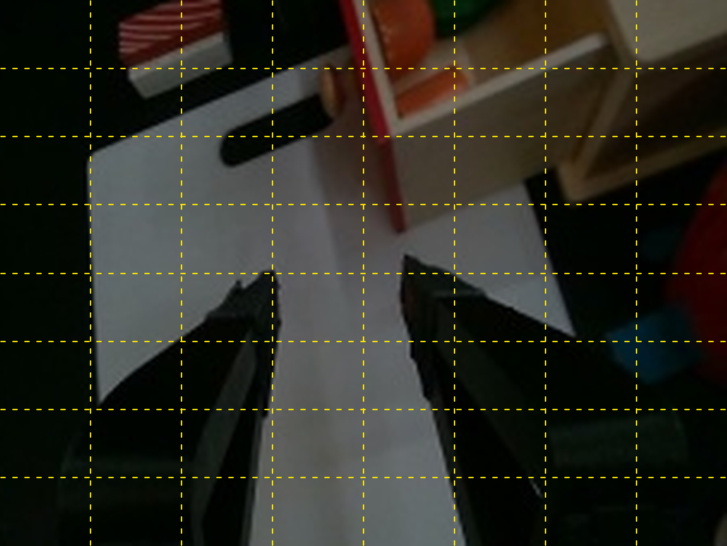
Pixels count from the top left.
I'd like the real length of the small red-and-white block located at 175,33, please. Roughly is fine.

The length of the small red-and-white block located at 175,33 is about 8 cm.

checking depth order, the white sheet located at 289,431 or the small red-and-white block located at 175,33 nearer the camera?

In the comparison between the white sheet located at 289,431 and the small red-and-white block located at 175,33, the closer to the camera is the white sheet.

